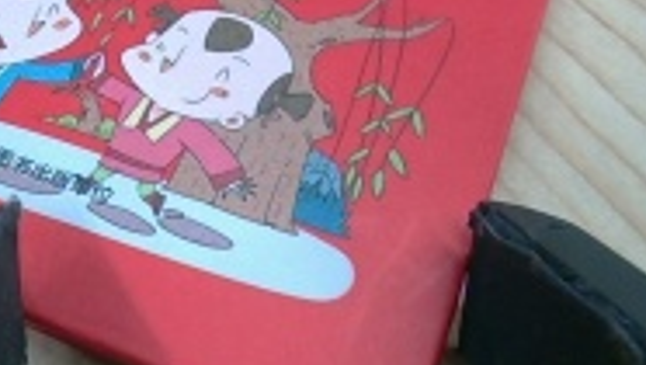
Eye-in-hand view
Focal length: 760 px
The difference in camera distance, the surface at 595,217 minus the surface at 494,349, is 36 mm.
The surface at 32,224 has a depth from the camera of 97 mm.
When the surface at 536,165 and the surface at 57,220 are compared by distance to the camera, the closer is the surface at 57,220.
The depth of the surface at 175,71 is 113 mm.
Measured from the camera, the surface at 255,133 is 106 mm away.
